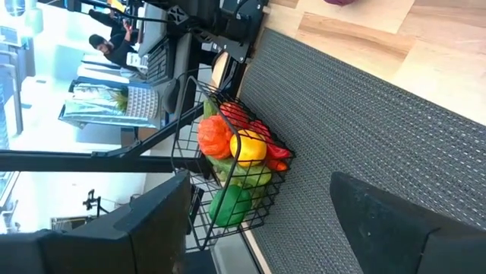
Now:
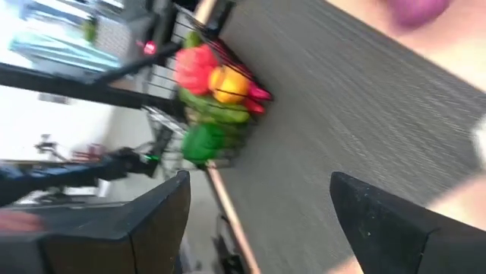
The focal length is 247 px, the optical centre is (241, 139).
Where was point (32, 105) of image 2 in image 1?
hidden
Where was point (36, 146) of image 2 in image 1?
[85, 203]
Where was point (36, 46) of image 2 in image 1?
[80, 113]
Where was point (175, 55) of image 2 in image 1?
[197, 120]
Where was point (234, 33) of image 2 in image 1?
[247, 90]
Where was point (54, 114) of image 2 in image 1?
hidden
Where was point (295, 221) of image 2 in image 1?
out of view
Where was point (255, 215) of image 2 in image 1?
out of view
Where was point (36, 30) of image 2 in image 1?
[80, 100]
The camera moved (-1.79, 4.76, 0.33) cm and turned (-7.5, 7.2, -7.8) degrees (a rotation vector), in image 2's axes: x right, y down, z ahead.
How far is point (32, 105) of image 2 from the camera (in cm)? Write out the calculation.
Same point in image 1: hidden, so can't triangulate
Depth ≈ 405.4 cm
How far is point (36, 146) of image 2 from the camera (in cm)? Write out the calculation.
Same point in image 1: (85, 203)
Lens distortion: small
Without the rotation = (85, 203) rotated by (7.5, -7.2, 7.8) degrees = (36, 149)
Disparity in y = 149 − 146 = 3 px, too small to triangulate
Depth ≈ 424.4 cm
